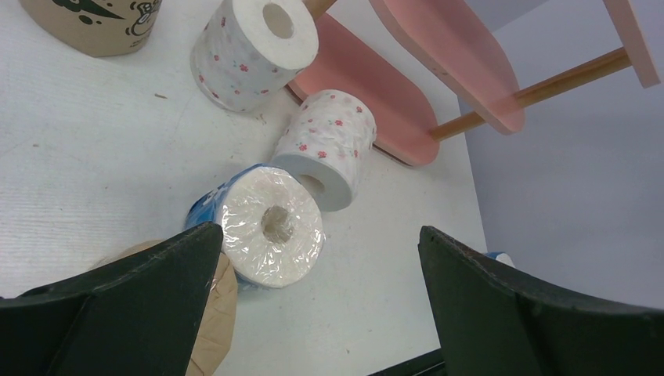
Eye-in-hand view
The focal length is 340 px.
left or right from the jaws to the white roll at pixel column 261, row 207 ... left
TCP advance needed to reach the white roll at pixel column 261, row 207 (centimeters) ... 9.7
